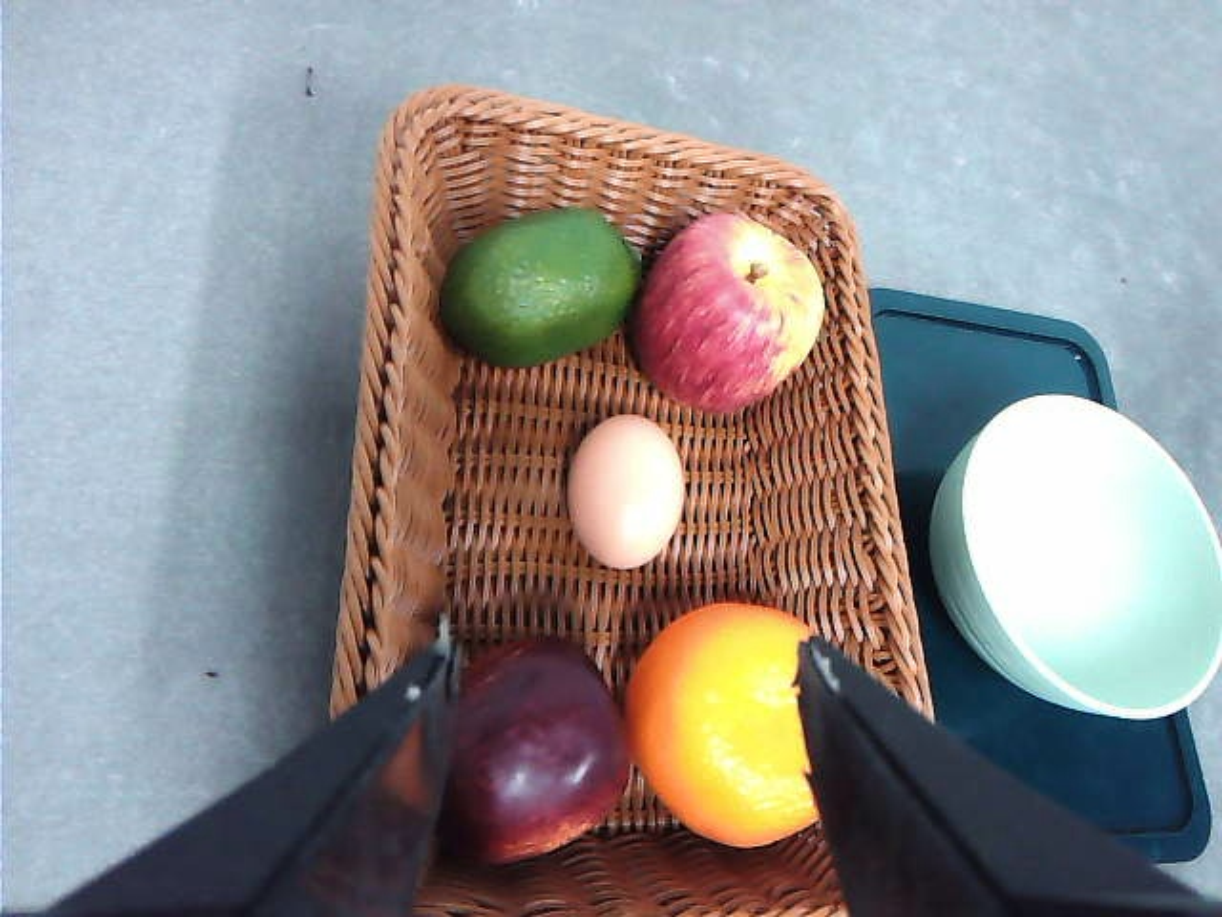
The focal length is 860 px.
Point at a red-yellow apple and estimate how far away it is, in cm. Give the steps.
Location: (728, 319)
Edge pixels: (685, 401), (771, 230)
Size in the image = sqrt((771 - 685)**2 + (401 - 230)**2) = 191 px
Actual size ~ 7.5 cm
Distance = focal length * actual size / size in the image = 860 * 7.5 / 191 = 33.8 cm
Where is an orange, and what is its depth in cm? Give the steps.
Location: (715, 725)
Edge pixels: (714, 604), (724, 843)
Size in the image = sqrt((724 - 714)**2 + (843 - 604)**2) = 239 px
Actual size ~ 7.5 cm
Distance = focal length * actual size / size in the image = 860 * 7.5 / 239 = 27.0 cm
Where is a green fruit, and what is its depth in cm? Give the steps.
Location: (541, 287)
Edge pixels: (442, 322), (634, 252)
Size in the image = sqrt((634 - 442)**2 + (322 - 252)**2) = 204 px
Actual size ~ 7.8 cm
Distance = focal length * actual size / size in the image = 860 * 7.8 / 204 = 32.9 cm
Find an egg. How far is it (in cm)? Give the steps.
Location: (625, 469)
Edge pixels: (625, 415), (625, 568)
Size in the image = 568 - 415 = 153 px
Actual size ~ 5.7 cm
Distance = focal length * actual size / size in the image = 860 * 5.7 / 153 = 32.0 cm
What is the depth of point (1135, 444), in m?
0.401
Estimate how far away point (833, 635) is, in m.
0.331
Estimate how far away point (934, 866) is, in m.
0.081
